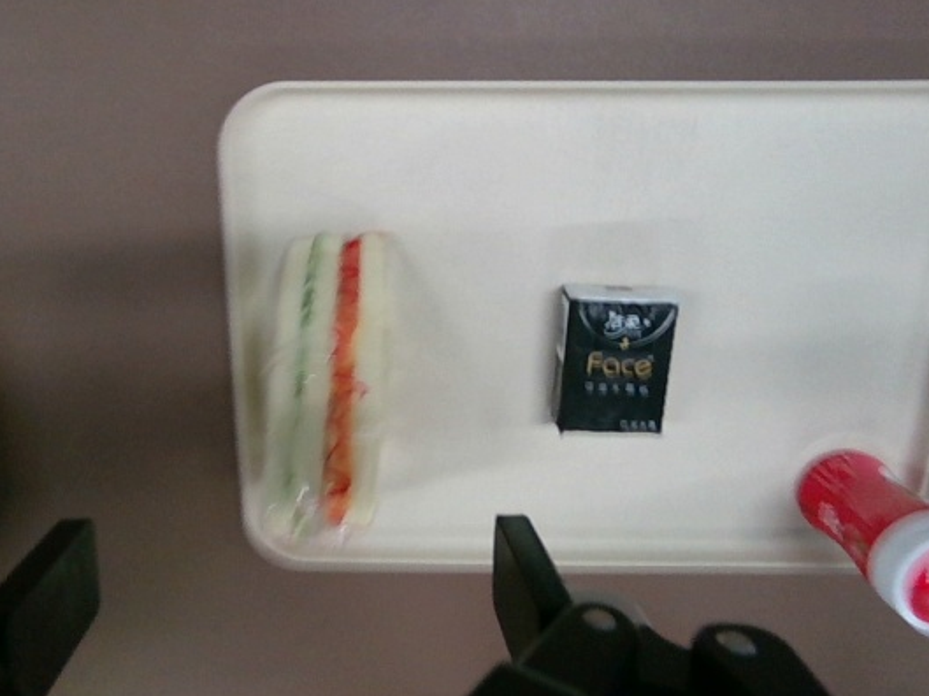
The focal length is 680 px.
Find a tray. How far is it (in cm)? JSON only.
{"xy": [731, 187], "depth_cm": 33.3}
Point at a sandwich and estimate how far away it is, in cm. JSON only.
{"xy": [327, 382], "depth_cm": 34.0}
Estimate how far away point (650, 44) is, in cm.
31.7
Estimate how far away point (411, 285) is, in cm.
35.0
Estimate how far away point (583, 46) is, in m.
0.318
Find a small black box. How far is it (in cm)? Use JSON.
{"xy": [617, 359], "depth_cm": 33.3}
